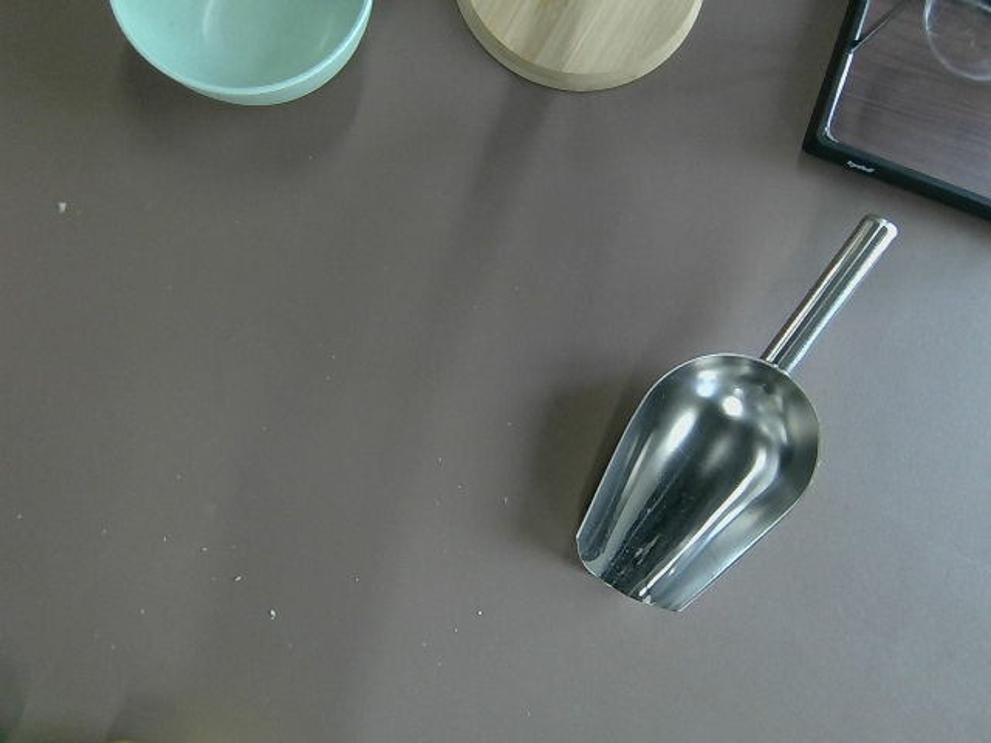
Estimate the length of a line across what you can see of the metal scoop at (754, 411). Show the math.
Real span ≈ 8.1 cm
Edge pixels: (701, 358), (813, 470)
Apparent span = √((813 − 701)² + (470 − 358)²) = 158 px
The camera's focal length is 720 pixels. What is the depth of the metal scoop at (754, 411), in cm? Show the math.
Distance from the camera = focal length × real span / apparent span = 720 × 8.1 / 158 = 36.9 cm
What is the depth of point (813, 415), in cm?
36.5
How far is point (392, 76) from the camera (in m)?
0.41
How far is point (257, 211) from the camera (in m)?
0.41
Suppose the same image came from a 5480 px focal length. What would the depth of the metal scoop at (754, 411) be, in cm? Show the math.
Distance from the camera = focal length × real span / apparent span = 5480 × 8.1 / 158 = 280.9 cm
